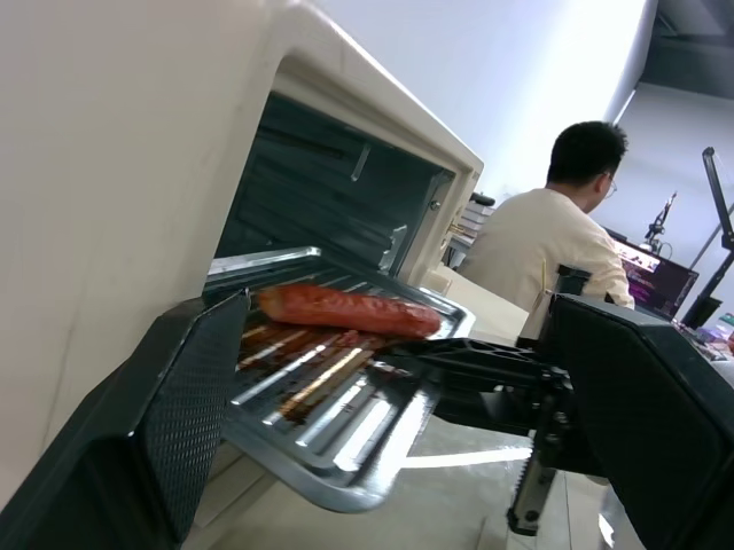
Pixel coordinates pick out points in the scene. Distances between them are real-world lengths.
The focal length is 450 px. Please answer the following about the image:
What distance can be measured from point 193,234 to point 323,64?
6.0cm

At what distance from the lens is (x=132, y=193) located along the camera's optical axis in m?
0.10

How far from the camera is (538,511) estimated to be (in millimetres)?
225

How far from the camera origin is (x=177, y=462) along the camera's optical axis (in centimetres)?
6.8

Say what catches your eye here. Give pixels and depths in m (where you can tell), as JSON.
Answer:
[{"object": "person", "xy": [551, 246]}, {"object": "tray", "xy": [345, 400], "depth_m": 0.197}]

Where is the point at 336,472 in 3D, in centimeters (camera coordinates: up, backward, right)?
(-6.5, -14.8, -1.0)

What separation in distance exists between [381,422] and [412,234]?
0.21 meters

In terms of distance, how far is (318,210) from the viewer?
0.40 metres

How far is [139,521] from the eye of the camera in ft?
0.21

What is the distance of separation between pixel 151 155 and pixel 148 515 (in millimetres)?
75

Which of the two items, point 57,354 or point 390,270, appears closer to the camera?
point 57,354

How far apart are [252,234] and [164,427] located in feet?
1.22

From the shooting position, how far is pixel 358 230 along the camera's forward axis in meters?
0.40

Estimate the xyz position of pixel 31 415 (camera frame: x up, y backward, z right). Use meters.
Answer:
(-0.038, -0.121, -0.091)

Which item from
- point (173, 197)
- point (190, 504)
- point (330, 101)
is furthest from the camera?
point (330, 101)

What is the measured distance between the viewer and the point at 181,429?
0.07 meters

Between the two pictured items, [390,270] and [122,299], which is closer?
[122,299]

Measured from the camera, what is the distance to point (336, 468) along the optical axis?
0.496 feet
